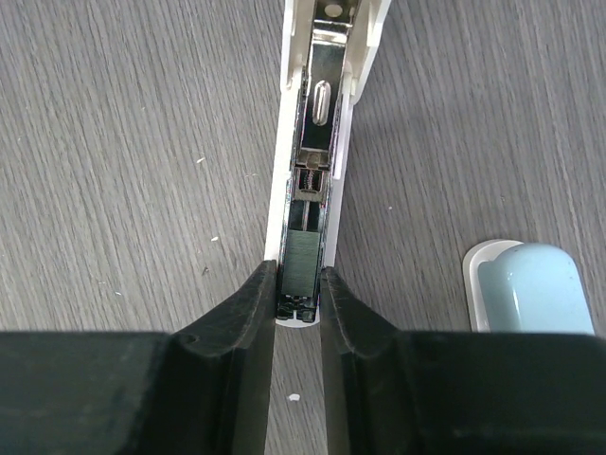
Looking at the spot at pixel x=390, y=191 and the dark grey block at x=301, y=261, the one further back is the spot at pixel x=390, y=191.
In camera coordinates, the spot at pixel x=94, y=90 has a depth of sixteen centimetres.
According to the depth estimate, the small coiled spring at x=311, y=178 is thirteen centimetres from the camera.
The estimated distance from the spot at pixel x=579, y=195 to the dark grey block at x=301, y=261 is thirteen centimetres.
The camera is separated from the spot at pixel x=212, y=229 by sixteen centimetres.
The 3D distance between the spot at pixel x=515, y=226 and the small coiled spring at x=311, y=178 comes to ten centimetres.
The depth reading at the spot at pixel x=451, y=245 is sixteen centimetres.
